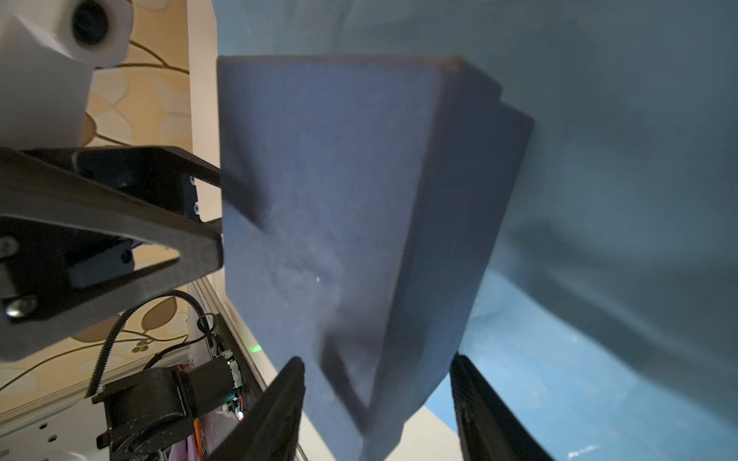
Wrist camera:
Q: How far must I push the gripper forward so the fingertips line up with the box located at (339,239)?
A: About 0.5 centimetres along the axis.
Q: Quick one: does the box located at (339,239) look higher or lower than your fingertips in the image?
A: The box located at (339,239) is higher in the image.
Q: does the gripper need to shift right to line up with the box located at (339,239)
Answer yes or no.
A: no
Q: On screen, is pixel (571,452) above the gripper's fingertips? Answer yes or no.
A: No.
